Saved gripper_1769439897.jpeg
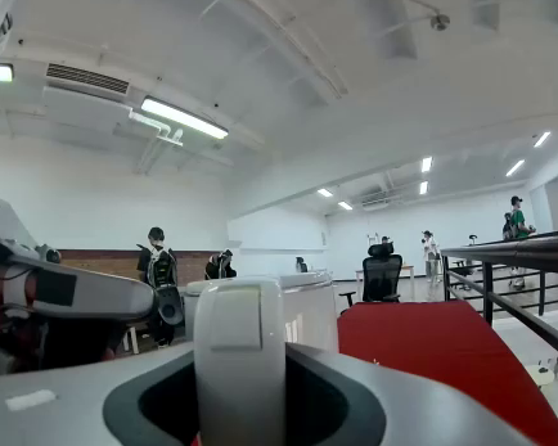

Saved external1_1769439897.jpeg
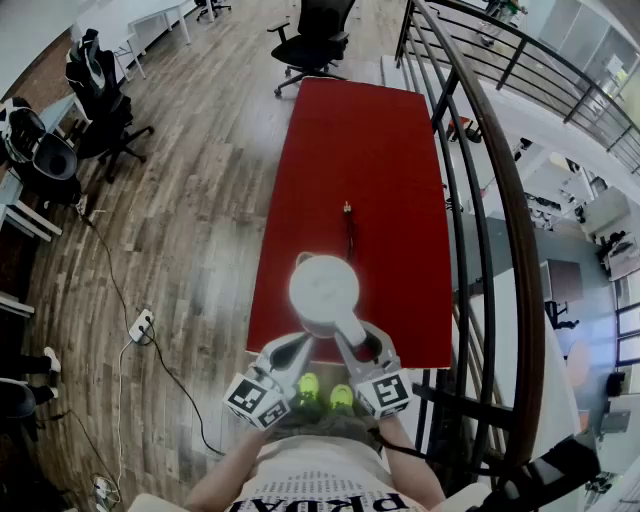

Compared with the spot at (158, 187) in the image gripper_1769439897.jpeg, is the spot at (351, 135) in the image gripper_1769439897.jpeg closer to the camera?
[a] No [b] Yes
[b]
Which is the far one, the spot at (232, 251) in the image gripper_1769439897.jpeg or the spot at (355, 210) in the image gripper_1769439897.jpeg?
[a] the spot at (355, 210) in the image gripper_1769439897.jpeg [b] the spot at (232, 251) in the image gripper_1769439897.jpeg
[a]
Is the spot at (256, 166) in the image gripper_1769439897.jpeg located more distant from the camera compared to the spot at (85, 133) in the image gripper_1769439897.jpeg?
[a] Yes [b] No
[a]
